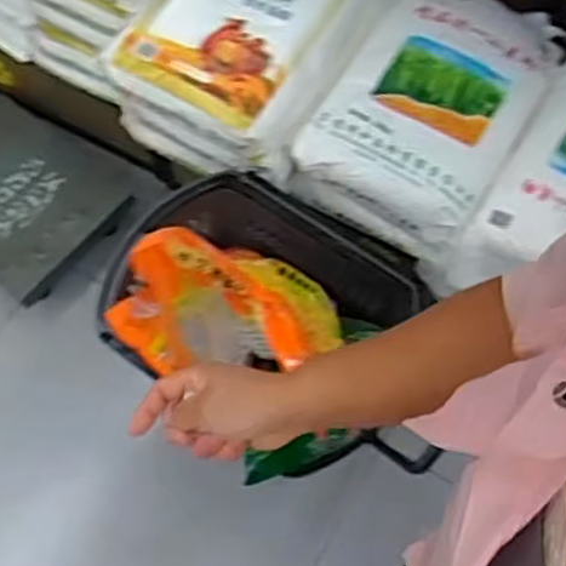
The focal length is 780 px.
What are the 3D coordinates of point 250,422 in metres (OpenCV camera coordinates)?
(-0.024, 0.102, 0.573)

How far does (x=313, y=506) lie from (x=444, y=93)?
743mm

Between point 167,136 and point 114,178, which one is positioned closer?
point 167,136

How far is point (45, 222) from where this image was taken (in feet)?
4.94

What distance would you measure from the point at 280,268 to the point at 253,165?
0.34 m

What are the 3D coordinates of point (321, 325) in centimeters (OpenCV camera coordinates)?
(4.8, 5.2, 96.6)

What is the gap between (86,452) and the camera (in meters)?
1.46

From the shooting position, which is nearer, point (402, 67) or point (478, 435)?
point (478, 435)

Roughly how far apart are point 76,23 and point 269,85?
386 millimetres

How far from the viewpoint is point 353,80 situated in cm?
124.0

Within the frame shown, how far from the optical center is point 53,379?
1.50 metres

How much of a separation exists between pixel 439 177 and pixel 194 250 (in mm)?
514

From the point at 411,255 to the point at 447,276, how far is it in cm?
8.5

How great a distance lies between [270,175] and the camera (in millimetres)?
1266

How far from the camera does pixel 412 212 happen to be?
1216 millimetres

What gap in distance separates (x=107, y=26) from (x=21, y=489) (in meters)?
0.85

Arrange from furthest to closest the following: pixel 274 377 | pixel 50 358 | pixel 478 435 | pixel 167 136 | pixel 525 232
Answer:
pixel 50 358 > pixel 167 136 > pixel 525 232 > pixel 274 377 > pixel 478 435

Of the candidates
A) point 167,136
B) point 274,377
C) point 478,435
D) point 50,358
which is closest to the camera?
point 478,435

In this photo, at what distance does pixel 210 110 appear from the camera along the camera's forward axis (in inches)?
46.24

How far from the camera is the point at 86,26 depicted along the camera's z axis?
4.273 ft

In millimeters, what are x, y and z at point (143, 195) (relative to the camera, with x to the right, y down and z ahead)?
(-283, -177, 1571)

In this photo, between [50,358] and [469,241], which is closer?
[469,241]

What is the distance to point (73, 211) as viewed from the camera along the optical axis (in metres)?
1.52
